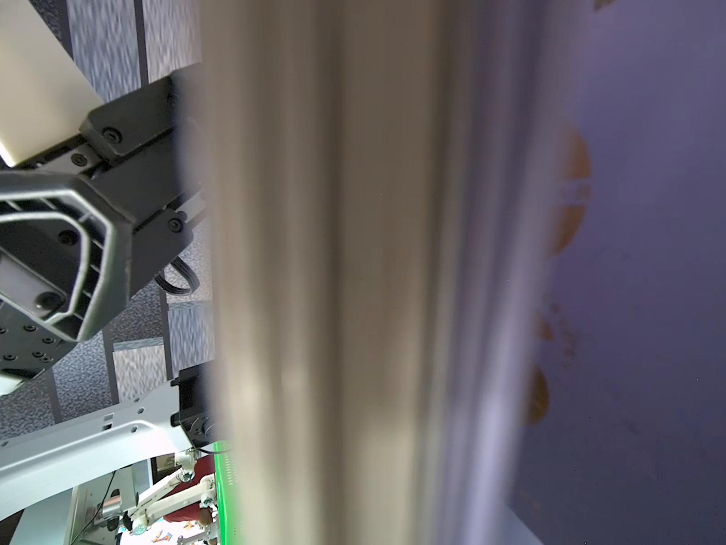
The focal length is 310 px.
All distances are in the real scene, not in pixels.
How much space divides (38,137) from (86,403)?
25.77 inches

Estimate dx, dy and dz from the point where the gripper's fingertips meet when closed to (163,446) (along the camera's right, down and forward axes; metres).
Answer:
(-0.216, 0.122, 0.233)

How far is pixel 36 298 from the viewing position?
117mm

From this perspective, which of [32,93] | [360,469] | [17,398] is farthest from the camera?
[17,398]

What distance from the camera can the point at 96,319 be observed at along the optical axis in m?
0.124

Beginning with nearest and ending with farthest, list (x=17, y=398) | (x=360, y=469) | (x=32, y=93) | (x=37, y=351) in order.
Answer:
(x=360, y=469)
(x=32, y=93)
(x=37, y=351)
(x=17, y=398)

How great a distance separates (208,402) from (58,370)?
43.5 cm

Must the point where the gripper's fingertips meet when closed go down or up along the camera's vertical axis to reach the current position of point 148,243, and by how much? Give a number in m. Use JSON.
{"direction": "up", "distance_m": 0.065}

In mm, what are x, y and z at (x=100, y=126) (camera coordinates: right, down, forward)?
(-123, -64, 146)

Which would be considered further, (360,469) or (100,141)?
(100,141)

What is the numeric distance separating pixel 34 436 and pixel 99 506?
2.083 feet

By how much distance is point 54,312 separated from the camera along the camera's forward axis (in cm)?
11.9

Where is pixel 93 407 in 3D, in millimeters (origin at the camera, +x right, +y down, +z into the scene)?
(-516, 241, 593)

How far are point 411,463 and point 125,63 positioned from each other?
0.691 m

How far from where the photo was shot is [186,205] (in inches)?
6.75

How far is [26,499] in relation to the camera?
294 millimetres

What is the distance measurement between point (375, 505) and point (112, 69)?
0.689 m

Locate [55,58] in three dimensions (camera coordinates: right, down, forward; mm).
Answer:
(-144, -93, 147)

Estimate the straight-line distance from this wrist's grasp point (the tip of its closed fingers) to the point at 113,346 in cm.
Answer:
68.8

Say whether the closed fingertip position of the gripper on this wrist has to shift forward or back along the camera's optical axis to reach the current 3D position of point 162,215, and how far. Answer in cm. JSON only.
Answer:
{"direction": "forward", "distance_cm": 6.5}

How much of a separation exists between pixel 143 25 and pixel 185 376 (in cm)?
53.1

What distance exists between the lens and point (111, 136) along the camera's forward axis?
0.492 feet

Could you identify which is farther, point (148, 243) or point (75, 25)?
point (75, 25)

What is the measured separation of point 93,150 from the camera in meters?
0.151

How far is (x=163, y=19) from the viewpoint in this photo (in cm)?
51.5

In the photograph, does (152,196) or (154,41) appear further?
(154,41)

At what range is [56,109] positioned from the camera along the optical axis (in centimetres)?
14.5
